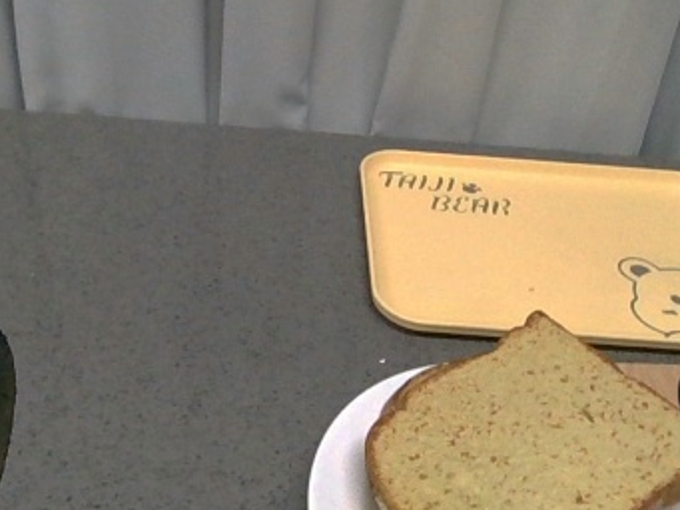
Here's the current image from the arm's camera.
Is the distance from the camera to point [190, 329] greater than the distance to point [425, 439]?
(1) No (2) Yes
2
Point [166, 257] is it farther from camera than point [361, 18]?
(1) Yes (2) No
2
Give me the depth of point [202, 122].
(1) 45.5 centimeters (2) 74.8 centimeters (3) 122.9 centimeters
2
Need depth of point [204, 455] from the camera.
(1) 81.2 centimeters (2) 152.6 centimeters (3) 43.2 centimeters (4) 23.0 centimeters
3
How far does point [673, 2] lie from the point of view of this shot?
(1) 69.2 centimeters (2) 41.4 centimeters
1
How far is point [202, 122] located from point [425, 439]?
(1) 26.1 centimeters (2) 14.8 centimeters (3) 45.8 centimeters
3
